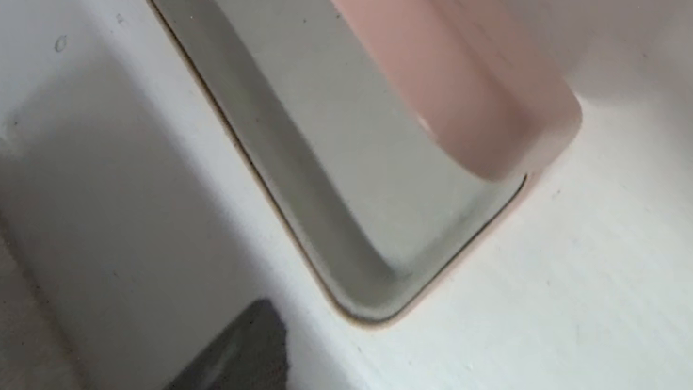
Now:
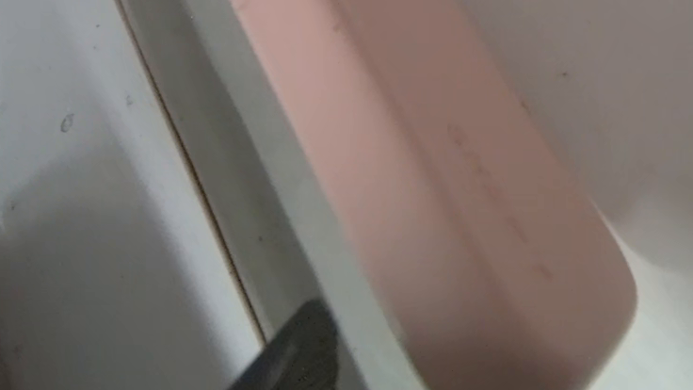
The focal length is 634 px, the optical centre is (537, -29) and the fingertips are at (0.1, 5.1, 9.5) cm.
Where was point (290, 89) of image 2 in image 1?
out of view
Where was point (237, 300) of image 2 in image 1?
[245, 172]
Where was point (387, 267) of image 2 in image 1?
[407, 70]
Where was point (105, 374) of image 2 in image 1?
[124, 252]
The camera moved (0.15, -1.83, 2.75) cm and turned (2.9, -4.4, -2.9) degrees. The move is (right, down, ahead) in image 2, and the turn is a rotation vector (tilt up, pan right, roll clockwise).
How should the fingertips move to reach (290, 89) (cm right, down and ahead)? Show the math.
Match in image 1: out of view, so can't triangulate
Depth ~ 8.8 cm
Right of the camera ~ -3.5 cm
Down from the camera ~ 1.5 cm
From the fingertips = (right, down, depth) - fingertips = (-3.5, 1.5, 8.8) - (0.1, 5.1, 9.5) = (-3.6, -3.6, -0.7) cm
Between the fingers? no
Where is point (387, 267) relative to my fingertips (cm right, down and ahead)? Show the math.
Match in image 1: (407, 70)
Lens distortion: small
Corrected for the turn = (407, 70) rotated by (-2.9, 4.4, 2.9) degrees = (451, 96)
Disparity in y = 96 - 267 = -171 px
Pixels from centre = 96 - (-29) = 125 px
Depth = (focal length * move down - pixels from centre * move ahead) / disparity = (634 * (-1.83) - 125 * 2.75) / (-171) = (-1160.22 - 343.75) / (-171) = -1503.97 / (-171) = 8.8 cm
Right of the camera ~ -2.1 cm
Down from the camera ~ 3.8 cm
From the fingertips = (right, down, depth) - fingertips = (-2.1, 3.8, 8.8) - (0.1, 5.1, 9.5) = (-2.2, -1.3, -0.7) cm
Between the fingers? maybe
